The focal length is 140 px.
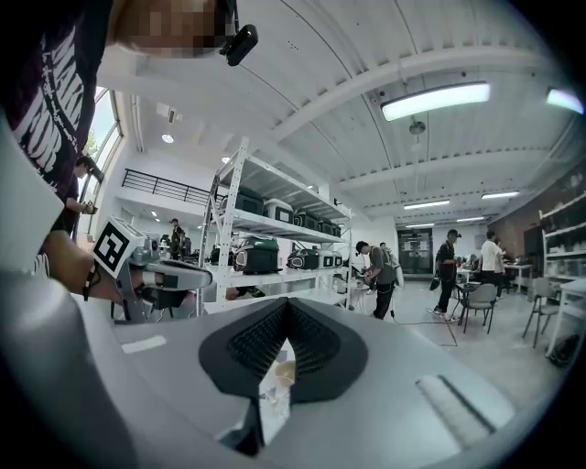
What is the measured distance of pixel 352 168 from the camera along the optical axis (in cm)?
245.2

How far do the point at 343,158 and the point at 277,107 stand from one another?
1.394 meters

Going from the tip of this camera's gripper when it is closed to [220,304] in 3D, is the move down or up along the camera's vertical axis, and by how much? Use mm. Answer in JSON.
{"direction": "down", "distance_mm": 361}

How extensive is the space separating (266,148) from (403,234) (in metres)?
5.658

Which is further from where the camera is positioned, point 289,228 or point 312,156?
point 312,156

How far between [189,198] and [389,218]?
813.1 cm

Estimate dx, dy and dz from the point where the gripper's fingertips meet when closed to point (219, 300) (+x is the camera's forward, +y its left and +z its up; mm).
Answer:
(573, 397, -338)

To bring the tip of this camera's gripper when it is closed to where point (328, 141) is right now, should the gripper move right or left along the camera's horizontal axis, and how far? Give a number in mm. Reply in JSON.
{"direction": "right", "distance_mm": 572}

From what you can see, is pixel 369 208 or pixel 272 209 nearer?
pixel 272 209

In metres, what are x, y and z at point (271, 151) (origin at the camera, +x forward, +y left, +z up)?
(1.862, 0.290, 1.171)

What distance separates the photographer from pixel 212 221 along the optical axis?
1.143 m

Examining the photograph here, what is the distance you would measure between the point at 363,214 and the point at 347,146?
2.886m

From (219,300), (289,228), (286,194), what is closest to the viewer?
(219,300)

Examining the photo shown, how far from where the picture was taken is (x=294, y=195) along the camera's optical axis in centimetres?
148.5

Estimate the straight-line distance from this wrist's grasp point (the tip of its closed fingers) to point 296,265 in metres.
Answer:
1.466

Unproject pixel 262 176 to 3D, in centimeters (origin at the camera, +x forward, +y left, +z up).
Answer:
(111.1, 24.4, 46.4)

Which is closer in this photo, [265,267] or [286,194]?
[265,267]

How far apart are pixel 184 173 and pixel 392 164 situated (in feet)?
24.024

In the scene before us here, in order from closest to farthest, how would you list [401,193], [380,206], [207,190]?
[401,193]
[380,206]
[207,190]

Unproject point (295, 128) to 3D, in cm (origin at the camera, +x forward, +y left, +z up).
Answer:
(146.7, -4.9, 125.4)

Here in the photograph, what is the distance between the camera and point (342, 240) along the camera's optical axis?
6.073ft

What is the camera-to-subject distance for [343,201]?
10.697ft

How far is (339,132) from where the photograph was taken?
165.8 cm

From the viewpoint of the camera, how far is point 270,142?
171.4cm

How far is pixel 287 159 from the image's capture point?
2037 mm

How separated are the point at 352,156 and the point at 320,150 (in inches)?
23.37

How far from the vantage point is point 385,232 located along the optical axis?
437.1cm
